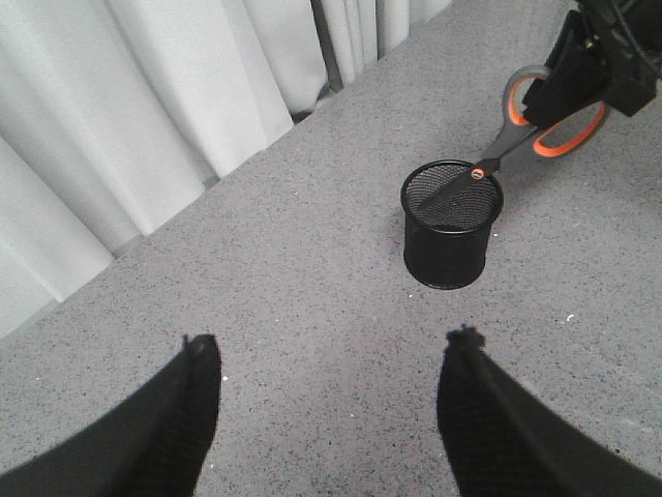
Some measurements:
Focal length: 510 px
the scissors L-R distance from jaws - Right 15.0 centimetres.
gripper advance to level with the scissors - 30.8 centimetres.
